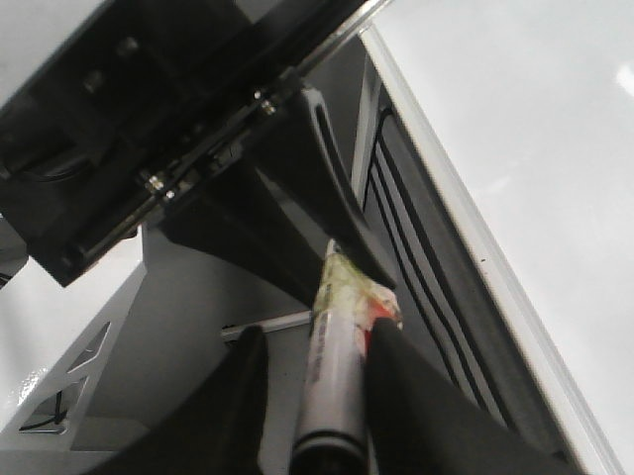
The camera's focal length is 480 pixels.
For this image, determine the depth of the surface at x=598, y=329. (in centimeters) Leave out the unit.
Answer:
27
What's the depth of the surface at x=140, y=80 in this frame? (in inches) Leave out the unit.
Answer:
5
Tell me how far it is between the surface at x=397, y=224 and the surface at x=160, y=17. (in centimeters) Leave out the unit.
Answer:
49
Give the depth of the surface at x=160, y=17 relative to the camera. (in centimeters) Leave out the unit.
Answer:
12
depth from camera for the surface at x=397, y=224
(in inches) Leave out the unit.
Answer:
23
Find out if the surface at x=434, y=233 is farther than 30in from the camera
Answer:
No.
